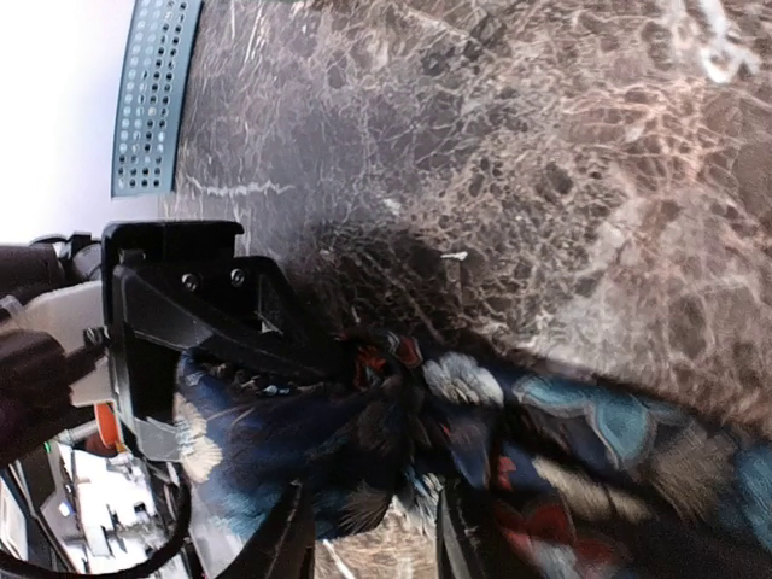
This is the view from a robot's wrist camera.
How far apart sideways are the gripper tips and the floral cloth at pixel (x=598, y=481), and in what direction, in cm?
right 4.6
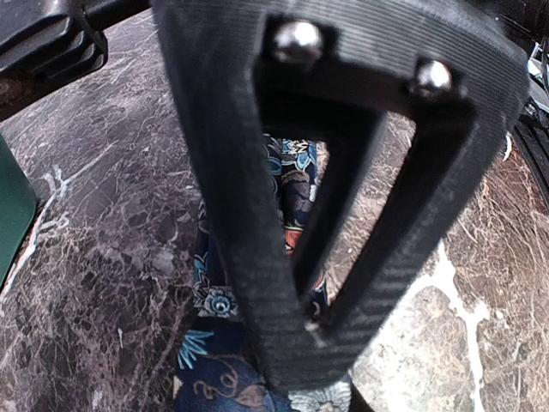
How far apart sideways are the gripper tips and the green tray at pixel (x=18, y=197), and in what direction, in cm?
left 13.6
